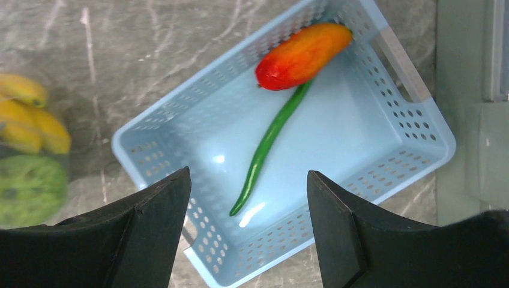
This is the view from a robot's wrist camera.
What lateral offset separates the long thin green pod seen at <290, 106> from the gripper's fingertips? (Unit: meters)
About 0.044 m right.
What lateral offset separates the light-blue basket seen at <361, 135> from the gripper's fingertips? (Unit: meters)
About 0.137 m right.
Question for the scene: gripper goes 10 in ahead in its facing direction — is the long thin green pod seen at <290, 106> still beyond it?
No
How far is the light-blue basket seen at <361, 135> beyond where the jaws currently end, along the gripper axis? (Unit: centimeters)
Roughly 14.2 cm.
